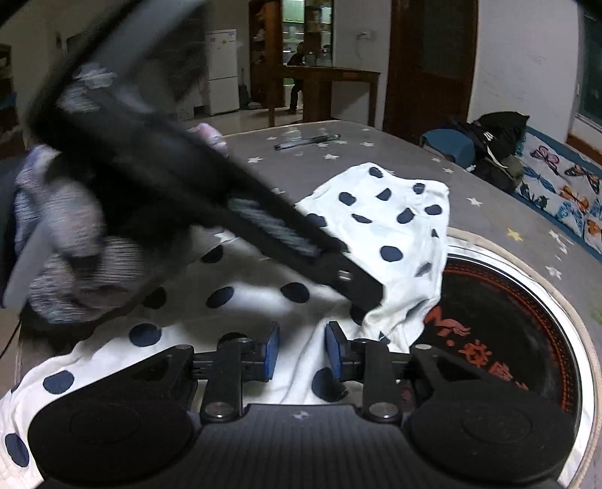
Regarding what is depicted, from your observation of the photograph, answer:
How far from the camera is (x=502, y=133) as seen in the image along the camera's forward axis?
120.5 cm

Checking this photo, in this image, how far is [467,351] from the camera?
16.9 cm

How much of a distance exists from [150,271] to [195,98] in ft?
15.03

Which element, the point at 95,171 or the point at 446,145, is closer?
the point at 95,171

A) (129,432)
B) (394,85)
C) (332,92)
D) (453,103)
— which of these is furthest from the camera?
(332,92)

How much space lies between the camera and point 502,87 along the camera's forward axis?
1.23 meters

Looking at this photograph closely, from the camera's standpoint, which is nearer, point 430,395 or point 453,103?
point 430,395

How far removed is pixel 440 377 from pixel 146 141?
106 mm

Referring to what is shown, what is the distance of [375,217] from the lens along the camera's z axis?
273 mm

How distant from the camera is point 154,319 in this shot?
0.493ft

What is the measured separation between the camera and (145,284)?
11.0cm

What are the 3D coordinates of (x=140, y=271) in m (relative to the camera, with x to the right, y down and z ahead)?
(-0.067, 0.005, 0.103)

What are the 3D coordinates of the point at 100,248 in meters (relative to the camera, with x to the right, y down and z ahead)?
(-0.078, -0.005, 0.088)

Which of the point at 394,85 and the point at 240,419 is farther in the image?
the point at 394,85

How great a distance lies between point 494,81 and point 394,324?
6.879ft

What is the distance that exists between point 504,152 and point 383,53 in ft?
5.12

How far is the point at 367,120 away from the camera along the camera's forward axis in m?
2.46

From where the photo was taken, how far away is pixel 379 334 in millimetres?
145

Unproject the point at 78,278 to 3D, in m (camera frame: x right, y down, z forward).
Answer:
(-0.092, 0.007, 0.088)

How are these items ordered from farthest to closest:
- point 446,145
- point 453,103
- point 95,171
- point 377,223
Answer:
point 453,103
point 446,145
point 377,223
point 95,171

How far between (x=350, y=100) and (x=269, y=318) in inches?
115.60

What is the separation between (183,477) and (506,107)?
7.084ft

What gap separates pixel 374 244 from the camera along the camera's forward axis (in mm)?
239
